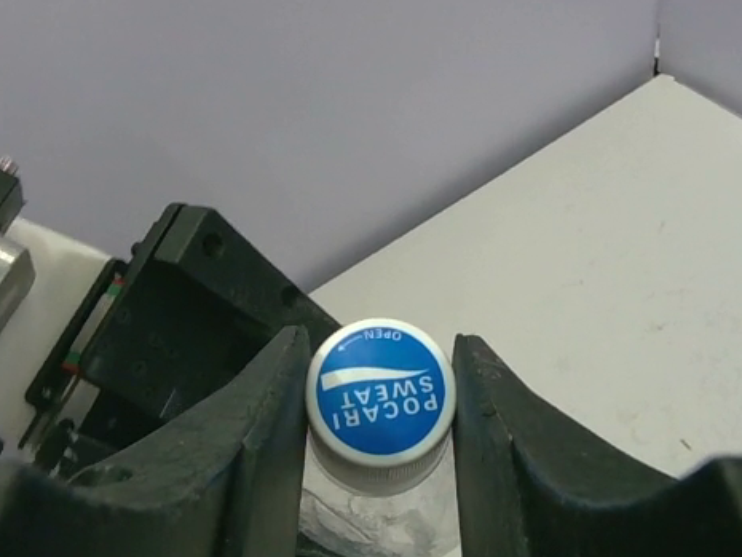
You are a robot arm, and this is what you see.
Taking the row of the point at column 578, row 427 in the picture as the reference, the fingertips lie above it.
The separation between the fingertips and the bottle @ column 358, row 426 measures 0.025 meters.
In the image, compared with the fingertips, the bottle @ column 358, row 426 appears lower.
